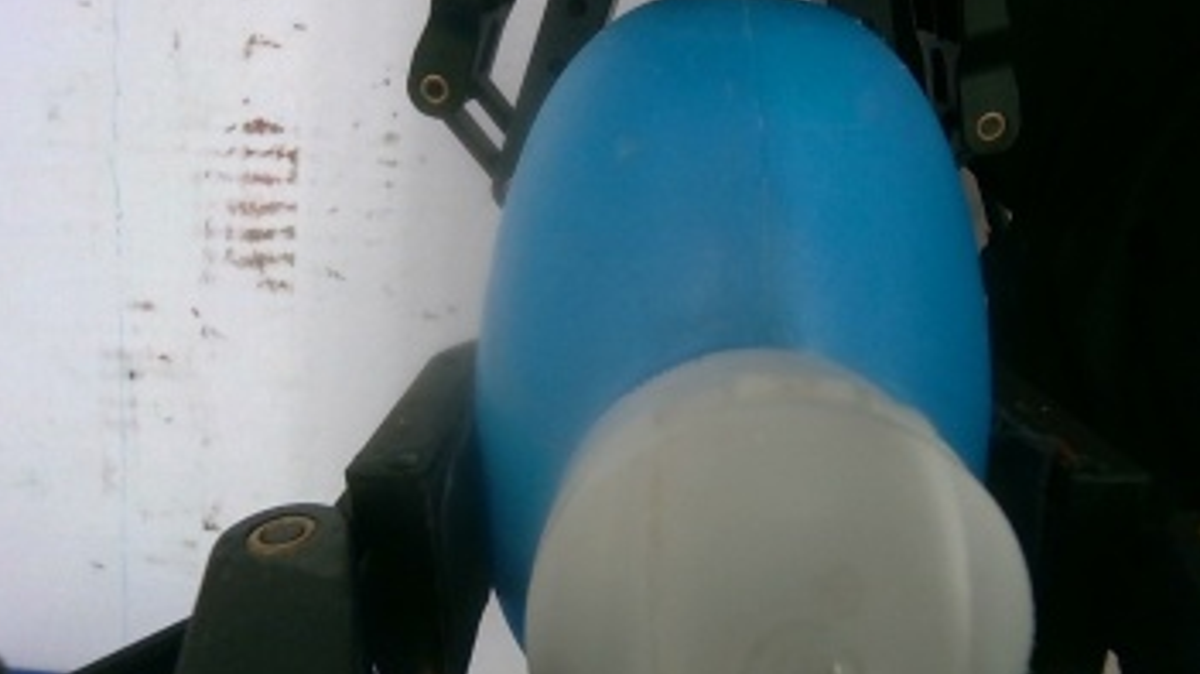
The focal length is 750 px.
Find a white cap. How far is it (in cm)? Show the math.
Position in the image: (777, 607)
Edge pixels: (541, 550), (1017, 550)
Size in the image = 1017 − 541 = 476 px
True size ≈ 3.4 cm
Depth = focal length × true size ÷ size in the image = 750 × 3.4 ÷ 476 = 5.4 cm
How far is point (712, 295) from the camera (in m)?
0.062
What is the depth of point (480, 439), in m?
0.078
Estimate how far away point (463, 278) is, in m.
0.322
